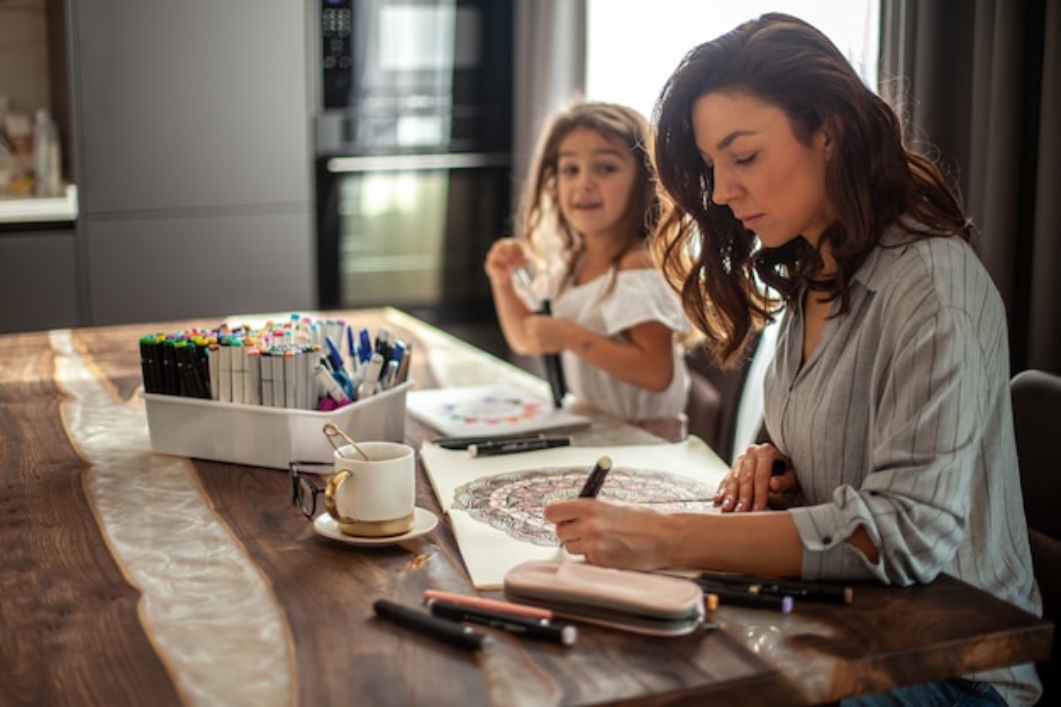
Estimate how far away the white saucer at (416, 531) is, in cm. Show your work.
Opposite edges: (314, 530), (438, 523)
Real span across the view ~ 13.3 cm
Apparent span = sqrt((438 - 314)**2 + (530 - 523)**2) = 124 px
Focal length ~ 1320 px
Distance = focal length * real span / apparent span = 1320 * 13.3 / 124 = 141.6 cm
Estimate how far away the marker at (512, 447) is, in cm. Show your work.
Opposite edges: (467, 451), (570, 440)
Real span across the view ~ 13.7 cm
Apparent span = sqrt((570 - 467)**2 + (451 - 440)**2) = 104 px
Distance = focal length * real span / apparent span = 1320 * 13.7 / 104 = 173.9 cm
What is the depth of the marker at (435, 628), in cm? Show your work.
Opposite edges: (372, 605), (483, 644)
Real span across the view ~ 10.2 cm
Apparent span = sqrt((483 - 372)**2 + (644 - 605)**2) = 118 px
Distance = focal length * real span / apparent span = 1320 * 10.2 / 118 = 114.1 cm
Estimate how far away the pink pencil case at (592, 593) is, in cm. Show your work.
Opposite edges: (503, 580), (706, 612)
Real span across the view ~ 18.3 cm
Apparent span = sqrt((706 - 503)**2 + (612 - 580)**2) = 206 px
Distance = focal length * real span / apparent span = 1320 * 18.3 / 206 = 117.3 cm
